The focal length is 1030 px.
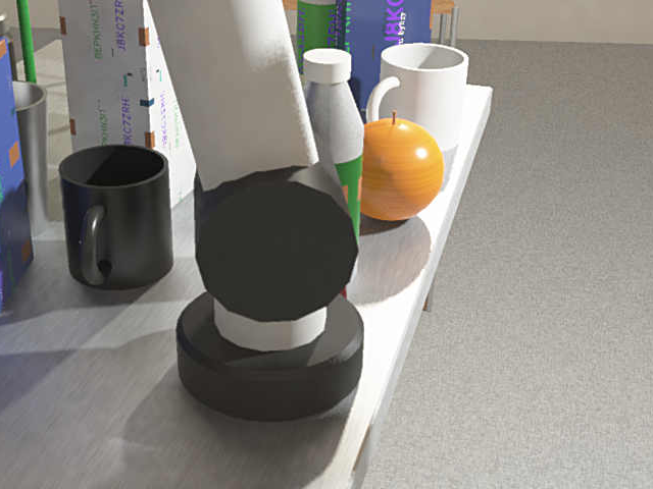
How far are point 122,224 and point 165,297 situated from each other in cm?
5.8

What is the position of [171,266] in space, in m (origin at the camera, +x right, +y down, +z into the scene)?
(-0.109, 0.016, 0.729)

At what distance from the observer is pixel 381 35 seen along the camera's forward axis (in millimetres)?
982

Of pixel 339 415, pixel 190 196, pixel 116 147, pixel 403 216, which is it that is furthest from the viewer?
pixel 190 196

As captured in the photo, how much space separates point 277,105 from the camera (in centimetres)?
51.7

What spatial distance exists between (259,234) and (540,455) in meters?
1.333

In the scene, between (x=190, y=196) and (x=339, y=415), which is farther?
(x=190, y=196)

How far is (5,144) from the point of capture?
0.665 m

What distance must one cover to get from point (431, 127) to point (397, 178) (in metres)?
0.169

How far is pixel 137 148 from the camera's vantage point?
72.5 centimetres

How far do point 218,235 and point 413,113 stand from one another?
1.368ft

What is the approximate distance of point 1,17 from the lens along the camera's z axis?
0.769 m

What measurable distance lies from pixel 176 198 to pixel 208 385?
270mm

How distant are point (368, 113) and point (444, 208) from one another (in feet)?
0.389

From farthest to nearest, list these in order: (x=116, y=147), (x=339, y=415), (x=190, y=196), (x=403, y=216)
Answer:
1. (x=190, y=196)
2. (x=403, y=216)
3. (x=116, y=147)
4. (x=339, y=415)

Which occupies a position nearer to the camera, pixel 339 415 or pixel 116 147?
pixel 339 415

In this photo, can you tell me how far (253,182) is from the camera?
517 millimetres

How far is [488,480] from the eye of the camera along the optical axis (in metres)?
1.691

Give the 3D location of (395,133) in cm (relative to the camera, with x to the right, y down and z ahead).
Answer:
(5.1, -8.2, 76.7)

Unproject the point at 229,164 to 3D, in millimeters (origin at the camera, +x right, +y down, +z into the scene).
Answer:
(-50, -41, 526)

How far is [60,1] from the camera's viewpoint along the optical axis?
2.400 feet

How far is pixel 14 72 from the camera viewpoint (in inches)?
31.20
